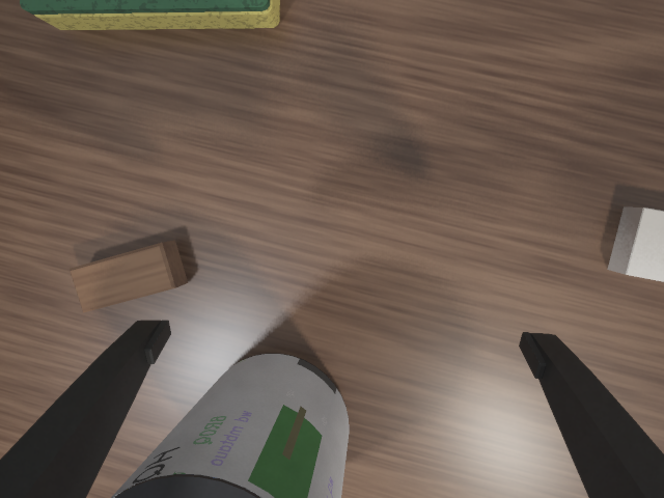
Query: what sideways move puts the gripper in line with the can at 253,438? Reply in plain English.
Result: Estimate: 28mm to the left.
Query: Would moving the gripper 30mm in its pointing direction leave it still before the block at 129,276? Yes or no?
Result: yes
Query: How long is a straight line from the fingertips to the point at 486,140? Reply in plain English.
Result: The point at 486,140 is 124mm away.
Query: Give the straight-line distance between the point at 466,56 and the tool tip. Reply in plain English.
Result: The point at 466,56 is 144mm away.
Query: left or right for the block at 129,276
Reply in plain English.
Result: Left!
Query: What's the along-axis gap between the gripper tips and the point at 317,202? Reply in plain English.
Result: About 94mm.
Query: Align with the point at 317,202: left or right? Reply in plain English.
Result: Going by the photo, left.
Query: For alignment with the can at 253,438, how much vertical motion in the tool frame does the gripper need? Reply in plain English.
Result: The can at 253,438 is 36mm down.
